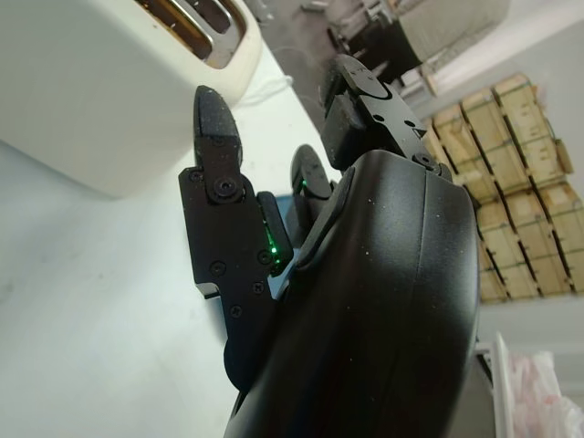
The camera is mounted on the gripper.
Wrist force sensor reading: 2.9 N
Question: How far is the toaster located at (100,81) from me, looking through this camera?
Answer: Somewhere near 0.5 ft.

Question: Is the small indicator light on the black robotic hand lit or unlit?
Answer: Lit.

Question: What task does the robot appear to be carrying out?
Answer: The robot appears to be reaching over the work surface beside a toaster, possibly to handle a blue item beneath its hand.

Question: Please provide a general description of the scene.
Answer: A black robotic hand with jointed fingers extends over a white work surface, with a cream-white toaster at the upper left. A blue item is partly visible beneath the hand. In the background there are stacked tan boxes and a container holding pale, pinkish items.

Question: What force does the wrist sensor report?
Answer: The wrist sensor reports a force of 2.9 N.

